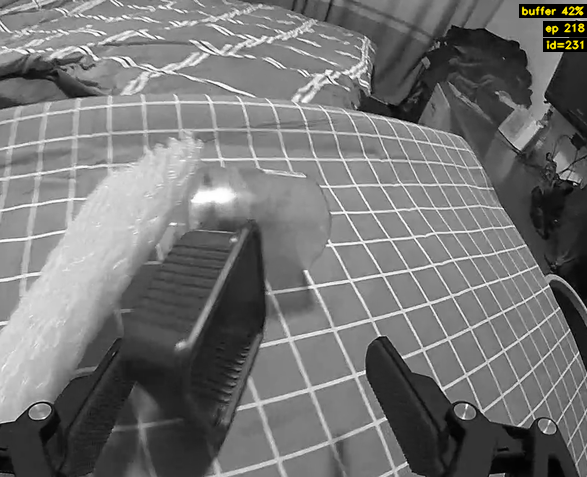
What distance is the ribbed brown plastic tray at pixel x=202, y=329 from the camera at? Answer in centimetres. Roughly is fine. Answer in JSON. {"result_cm": 8}
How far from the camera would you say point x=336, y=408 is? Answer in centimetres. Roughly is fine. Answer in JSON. {"result_cm": 14}
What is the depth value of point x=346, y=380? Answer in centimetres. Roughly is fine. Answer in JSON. {"result_cm": 15}
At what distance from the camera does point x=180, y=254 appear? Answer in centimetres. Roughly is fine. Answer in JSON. {"result_cm": 10}
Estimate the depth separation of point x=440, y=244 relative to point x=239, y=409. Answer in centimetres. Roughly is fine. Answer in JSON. {"result_cm": 12}
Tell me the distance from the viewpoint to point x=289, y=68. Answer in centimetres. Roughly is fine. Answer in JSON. {"result_cm": 86}
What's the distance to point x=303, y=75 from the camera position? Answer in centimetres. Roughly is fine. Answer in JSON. {"result_cm": 82}
